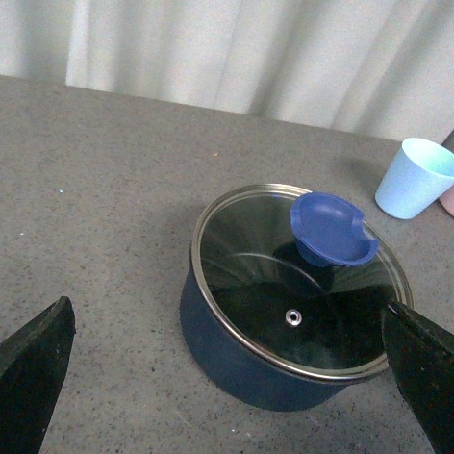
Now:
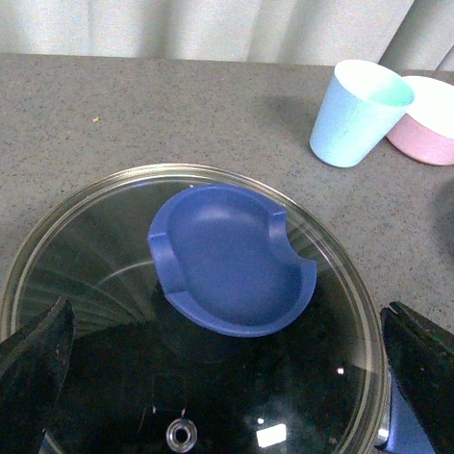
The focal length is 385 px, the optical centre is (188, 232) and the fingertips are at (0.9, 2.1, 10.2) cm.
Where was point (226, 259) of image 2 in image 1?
[328, 230]
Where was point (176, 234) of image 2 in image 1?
[303, 213]
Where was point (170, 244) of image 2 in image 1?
[300, 217]
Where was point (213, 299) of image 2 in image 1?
[320, 244]
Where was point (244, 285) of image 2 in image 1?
[337, 243]
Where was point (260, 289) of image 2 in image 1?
[345, 246]
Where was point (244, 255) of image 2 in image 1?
[337, 230]
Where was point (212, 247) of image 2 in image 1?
[320, 223]
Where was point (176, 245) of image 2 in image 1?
[302, 218]
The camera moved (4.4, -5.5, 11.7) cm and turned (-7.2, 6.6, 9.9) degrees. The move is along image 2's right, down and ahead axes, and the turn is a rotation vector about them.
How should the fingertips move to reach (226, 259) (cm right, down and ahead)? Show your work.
Match in image 1: (328, 230)
Lens distortion: small
Corrected for the turn = (328, 230) rotated by (7.2, -6.6, -9.9) degrees = (275, 163)
Parallax in y = 163 - 259 = -96 px
Pixels from centre = 163 - 232 = -69 px
Depth = (focal length * move down - pixels from centre * move ahead) / parallax = (385 * (-5.5) - (-69) * 11.7) / (-96) = (-2117.5 - (-807.3)) / (-96) = -1310.2 / (-96) = 13.6 cm
Right of the camera = (x - centre x) * depth / focal length = (226 - 188) * 13.6 / 385 = 1.3 cm
Down from the camera = (y - centre y) * depth / focal length = (259 - 232) * 13.6 / 385 = 1.0 cm
Offset = (right, down, depth) - fingertips = (1.3, 1.0, 13.6) - (0.9, 2.1, 10.2) = (0.4, -1.1, 3.4) cm
If I closed now, would that point be between the fingertips? no
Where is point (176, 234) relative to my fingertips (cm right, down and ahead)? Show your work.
Match in image 1: (303, 213)
Lens distortion: small
Corrected for the turn = (303, 213) rotated by (7.2, -6.6, -9.9) degrees = (249, 150)
Parallax in y = 150 - 234 = -84 px
Pixels from centre = 150 - 232 = -82 px
Depth = (focal length * move down - pixels from centre * move ahead) / parallax = (385 * (-5.5) - (-82) * 11.7) / (-84) = (-2117.5 - (-959.4)) / (-84) = -1158.1 / (-84) = 13.8 cm
Right of the camera = (x - centre x) * depth / focal length = (176 - 188) * 13.8 / 385 = -0.4 cm
Down from the camera = (y - centre y) * depth / focal length = (234 - 232) * 13.8 / 385 = 0.1 cm
Offset = (right, down, depth) - fingertips = (-0.4, 0.1, 13.8) - (0.9, 2.1, 10.2) = (-1.3, -2.0, 3.6) cm
If I closed now, would that point be between the fingertips? no
